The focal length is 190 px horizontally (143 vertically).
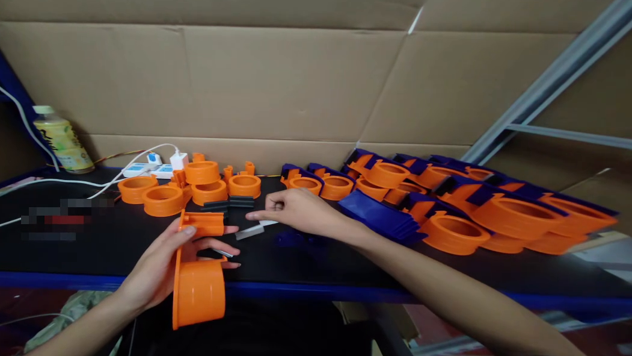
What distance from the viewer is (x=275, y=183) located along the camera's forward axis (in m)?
0.565

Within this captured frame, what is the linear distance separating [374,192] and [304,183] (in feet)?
0.555

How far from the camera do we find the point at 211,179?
0.373 metres

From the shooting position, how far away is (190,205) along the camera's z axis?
0.357 meters

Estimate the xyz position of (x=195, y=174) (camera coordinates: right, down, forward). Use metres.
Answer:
(-0.250, -0.011, 0.356)

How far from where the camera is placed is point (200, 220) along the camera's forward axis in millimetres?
223

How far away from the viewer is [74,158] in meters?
0.310

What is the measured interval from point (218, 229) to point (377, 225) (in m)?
0.287

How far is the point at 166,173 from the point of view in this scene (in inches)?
15.43

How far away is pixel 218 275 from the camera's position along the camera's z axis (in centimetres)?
17.4

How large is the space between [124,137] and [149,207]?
30.8 centimetres

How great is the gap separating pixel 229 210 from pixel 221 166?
221mm

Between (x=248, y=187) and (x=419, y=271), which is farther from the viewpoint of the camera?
(x=248, y=187)

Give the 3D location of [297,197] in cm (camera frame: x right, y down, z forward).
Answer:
(-2.5, 3.6, 26.9)

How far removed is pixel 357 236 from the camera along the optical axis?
254 mm

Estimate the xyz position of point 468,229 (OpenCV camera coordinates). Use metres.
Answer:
(0.251, 0.122, 0.441)

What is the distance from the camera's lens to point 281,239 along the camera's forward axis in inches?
12.15

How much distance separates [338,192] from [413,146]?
275mm

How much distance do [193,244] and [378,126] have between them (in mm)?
538
